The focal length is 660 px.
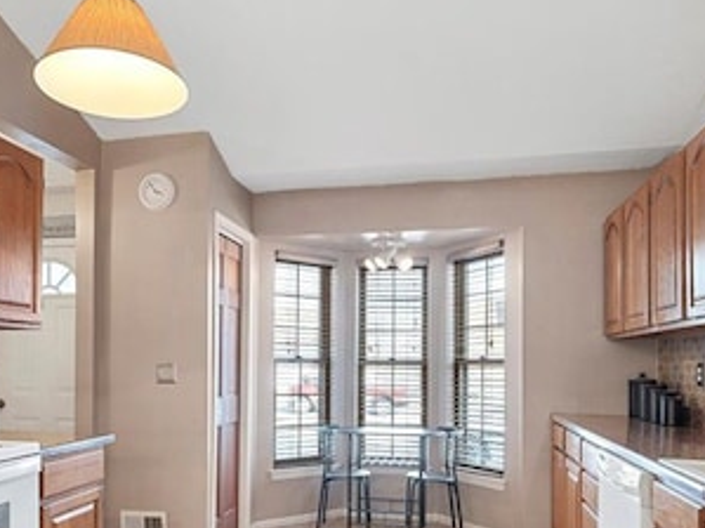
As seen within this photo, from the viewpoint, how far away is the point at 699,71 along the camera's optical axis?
3.43 m

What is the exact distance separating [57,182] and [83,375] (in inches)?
81.7

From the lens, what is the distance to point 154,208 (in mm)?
3968

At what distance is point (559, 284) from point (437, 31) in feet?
6.01

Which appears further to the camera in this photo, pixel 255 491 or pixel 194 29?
pixel 255 491

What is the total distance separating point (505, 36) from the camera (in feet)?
10.9

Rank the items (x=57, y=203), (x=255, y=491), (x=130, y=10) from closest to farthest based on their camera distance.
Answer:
(x=130, y=10) < (x=255, y=491) < (x=57, y=203)

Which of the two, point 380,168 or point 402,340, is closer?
point 380,168

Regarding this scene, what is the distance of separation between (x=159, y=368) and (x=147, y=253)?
0.70m

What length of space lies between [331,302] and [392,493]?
1.55 metres

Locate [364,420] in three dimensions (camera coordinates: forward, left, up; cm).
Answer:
(504, -9, -124)

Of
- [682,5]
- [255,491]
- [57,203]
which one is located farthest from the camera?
[57,203]

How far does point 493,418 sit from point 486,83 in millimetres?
2257

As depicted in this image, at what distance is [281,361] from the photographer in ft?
15.8

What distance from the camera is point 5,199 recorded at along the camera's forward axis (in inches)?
113

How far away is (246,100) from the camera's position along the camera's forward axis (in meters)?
3.80

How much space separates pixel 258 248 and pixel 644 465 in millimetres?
3175

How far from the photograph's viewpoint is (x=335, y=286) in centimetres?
518

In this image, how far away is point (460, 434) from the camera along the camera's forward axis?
4.76 meters

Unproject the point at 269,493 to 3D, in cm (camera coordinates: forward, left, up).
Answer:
(456, 60, -168)

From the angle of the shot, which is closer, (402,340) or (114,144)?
(114,144)

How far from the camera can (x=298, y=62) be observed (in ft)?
11.6

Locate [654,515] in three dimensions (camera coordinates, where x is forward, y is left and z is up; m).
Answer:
(2.16, -1.01, -0.85)
